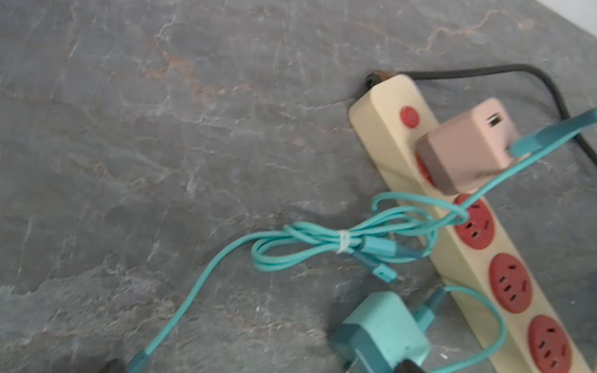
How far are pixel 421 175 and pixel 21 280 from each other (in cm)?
24.1

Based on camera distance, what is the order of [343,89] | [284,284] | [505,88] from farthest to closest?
[505,88] → [343,89] → [284,284]

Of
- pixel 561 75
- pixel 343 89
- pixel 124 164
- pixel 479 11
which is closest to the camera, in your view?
pixel 124 164

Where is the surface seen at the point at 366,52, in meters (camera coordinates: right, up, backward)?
(0.057, 0.109, -0.290)

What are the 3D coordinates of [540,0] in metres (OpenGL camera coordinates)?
(0.324, 0.238, -0.482)

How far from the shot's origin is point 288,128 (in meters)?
0.235

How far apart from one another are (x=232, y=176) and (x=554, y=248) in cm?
29.5

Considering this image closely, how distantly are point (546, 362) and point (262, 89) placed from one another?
25.3cm

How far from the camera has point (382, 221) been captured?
21.7cm

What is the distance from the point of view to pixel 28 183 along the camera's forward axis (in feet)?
0.514

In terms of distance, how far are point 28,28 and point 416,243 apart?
0.949 feet

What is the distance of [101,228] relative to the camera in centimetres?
16.6

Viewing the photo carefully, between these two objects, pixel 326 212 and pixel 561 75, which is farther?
pixel 561 75

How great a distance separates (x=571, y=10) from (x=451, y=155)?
1.477 ft

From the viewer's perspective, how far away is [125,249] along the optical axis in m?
0.168

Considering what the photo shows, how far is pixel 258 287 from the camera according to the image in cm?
19.4

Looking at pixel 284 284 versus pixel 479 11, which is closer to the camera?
pixel 284 284

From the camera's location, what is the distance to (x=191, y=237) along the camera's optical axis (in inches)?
7.28

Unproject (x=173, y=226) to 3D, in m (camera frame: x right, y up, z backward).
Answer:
(-0.074, -0.022, -0.183)

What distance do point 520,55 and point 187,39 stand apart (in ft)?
1.194

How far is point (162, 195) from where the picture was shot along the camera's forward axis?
0.607 feet

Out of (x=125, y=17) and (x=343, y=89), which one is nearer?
(x=125, y=17)

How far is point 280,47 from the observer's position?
253 millimetres
